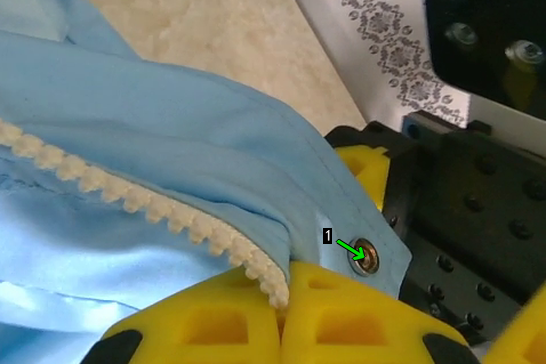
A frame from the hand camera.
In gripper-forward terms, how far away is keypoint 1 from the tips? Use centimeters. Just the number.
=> 1.8
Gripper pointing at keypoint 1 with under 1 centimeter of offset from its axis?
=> no
